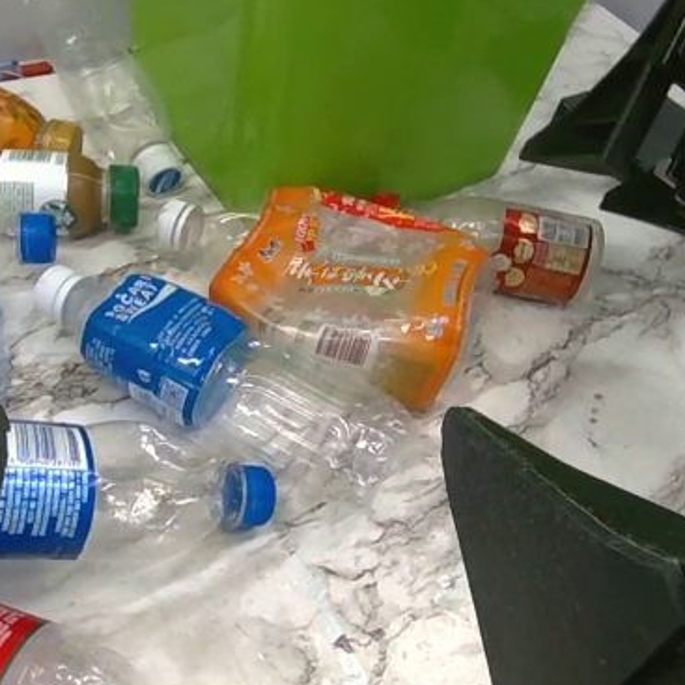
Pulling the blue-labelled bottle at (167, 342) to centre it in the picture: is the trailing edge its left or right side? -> Left.
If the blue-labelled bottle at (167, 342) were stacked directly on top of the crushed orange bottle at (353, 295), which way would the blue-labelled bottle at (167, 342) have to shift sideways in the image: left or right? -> Right.
